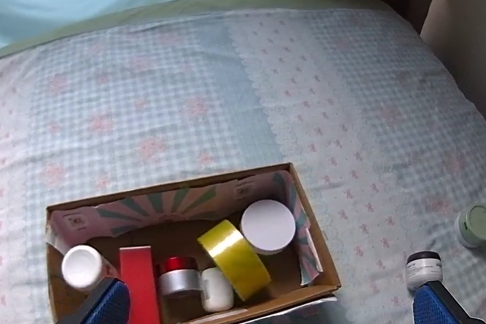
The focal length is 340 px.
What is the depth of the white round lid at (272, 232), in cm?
43.1
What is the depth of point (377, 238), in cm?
49.7
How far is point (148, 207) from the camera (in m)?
0.40
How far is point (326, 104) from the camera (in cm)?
60.4
